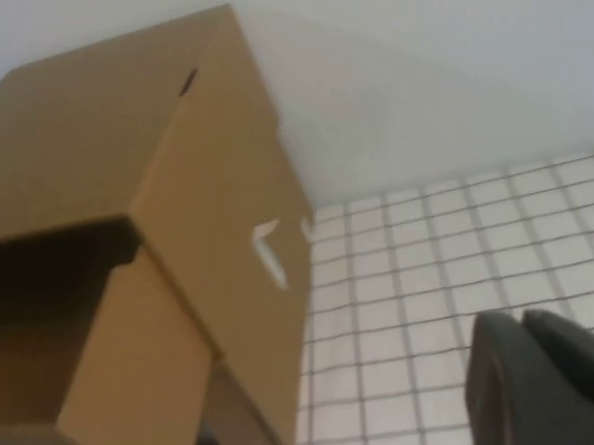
Operator: If I'm looking through this camera, how far away is the spot at [568, 166]?
Robot: about 710 millimetres
Operator: If you measured straight from the spot at [415, 417] to the spot at [551, 288] with a ruler, what would you get?
Robot: about 179 millimetres
Operator: Camera distance of the spot at [415, 417]?
Robot: about 526 millimetres
Operator: Kindly provide the distance between the spot at [568, 166] and the spot at [386, 107].
Robot: about 211 millimetres
Operator: What's the depth of the spot at [468, 132] in this frame?
Robot: about 720 millimetres
Operator: i need the depth for the spot at [272, 371]
Robot: about 553 millimetres
